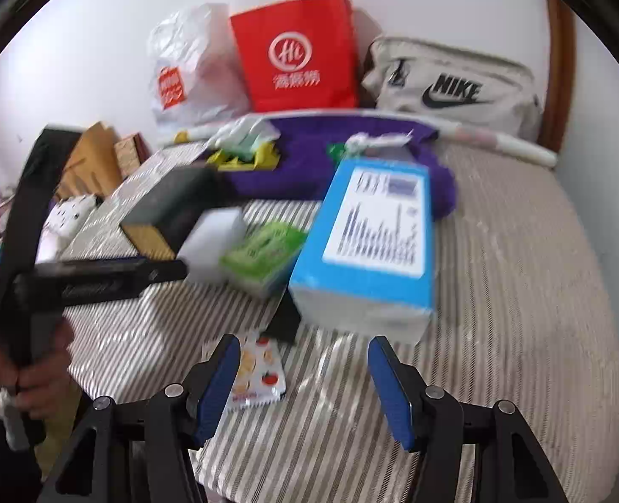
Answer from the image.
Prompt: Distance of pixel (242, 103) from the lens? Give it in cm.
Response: 52

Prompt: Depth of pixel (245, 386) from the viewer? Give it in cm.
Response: 17

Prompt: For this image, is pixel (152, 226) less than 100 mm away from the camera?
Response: no

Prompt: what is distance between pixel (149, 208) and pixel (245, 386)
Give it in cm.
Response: 21

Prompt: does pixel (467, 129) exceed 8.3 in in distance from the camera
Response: yes

